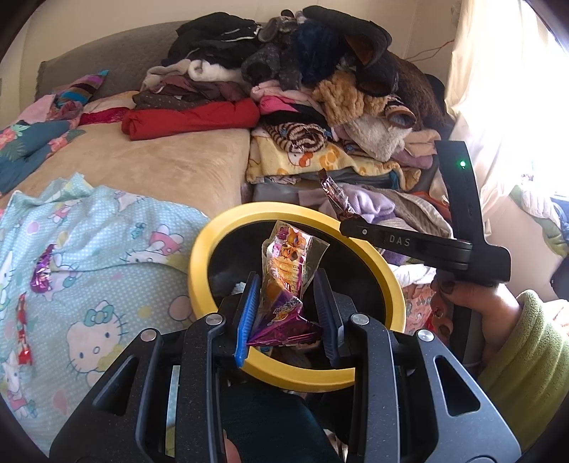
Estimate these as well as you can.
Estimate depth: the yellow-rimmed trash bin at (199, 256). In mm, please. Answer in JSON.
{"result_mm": 210}
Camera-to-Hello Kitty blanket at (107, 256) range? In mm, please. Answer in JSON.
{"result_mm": 220}
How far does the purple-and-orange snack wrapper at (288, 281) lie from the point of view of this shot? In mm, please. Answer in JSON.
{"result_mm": 109}
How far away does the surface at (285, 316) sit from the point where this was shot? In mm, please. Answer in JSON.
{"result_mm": 89}
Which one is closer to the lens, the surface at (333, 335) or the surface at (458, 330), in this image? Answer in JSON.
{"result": "surface at (333, 335)"}
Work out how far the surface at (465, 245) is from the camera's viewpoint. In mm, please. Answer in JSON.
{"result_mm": 111}
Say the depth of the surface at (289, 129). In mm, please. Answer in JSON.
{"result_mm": 751}
